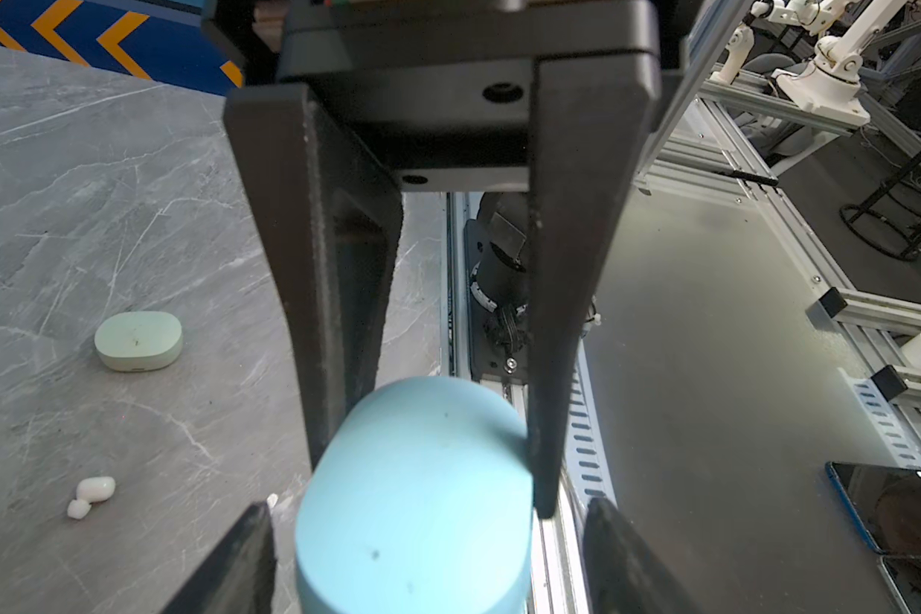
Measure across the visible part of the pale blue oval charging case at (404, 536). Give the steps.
Actual size ≈ 3.9 cm
Endpoints: (295, 536), (530, 536)
Size in pixels = 530 - 295 = 235 px
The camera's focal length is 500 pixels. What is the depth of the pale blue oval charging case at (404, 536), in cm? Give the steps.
Distance from the camera = focal length · actual size / size in pixels = 500 · 3.9 / 235 = 8.3 cm
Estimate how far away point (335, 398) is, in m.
0.109
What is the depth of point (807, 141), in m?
1.120
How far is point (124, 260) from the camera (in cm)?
46.0
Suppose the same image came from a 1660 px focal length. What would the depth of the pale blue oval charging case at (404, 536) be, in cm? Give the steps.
Distance from the camera = focal length · actual size / size in pixels = 1660 · 3.9 / 235 = 27.5 cm
